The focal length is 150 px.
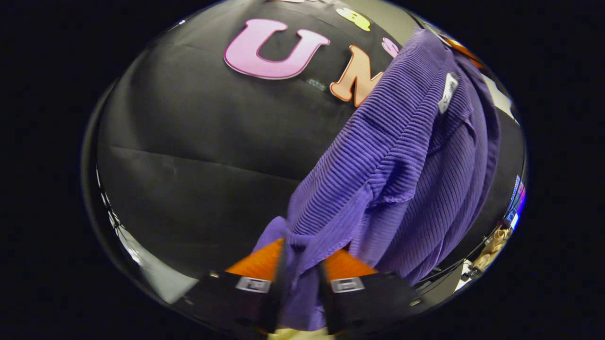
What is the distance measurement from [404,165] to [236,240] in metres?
0.525

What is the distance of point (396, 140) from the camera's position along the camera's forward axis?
8.6 cm

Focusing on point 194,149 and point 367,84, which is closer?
point 194,149

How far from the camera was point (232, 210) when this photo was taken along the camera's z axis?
15.31 inches

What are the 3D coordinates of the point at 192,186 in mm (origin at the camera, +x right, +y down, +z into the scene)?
(-276, 39, 306)

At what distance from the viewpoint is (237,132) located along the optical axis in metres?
0.322

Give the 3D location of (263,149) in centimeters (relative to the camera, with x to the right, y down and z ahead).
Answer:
(-9.7, -6.8, 37.1)

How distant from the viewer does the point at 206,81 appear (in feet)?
0.751

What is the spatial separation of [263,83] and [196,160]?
262 millimetres

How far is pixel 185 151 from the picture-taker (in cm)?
27.2

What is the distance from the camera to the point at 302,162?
440 millimetres

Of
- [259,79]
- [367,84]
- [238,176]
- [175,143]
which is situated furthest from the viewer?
[367,84]

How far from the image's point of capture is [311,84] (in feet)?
1.149

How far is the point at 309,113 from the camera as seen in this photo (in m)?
0.386

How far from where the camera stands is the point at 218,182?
0.341 m

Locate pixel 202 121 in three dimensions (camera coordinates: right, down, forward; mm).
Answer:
(-224, -132, 268)

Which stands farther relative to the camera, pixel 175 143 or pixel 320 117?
pixel 320 117

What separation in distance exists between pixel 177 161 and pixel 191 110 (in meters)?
0.138

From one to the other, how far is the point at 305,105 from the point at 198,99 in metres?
0.274

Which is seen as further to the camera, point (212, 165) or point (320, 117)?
point (320, 117)

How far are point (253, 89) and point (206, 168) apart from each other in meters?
0.242

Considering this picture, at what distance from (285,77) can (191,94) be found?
236mm

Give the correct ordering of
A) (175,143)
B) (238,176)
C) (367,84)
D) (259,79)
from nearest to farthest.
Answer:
(175,143) < (259,79) < (238,176) < (367,84)
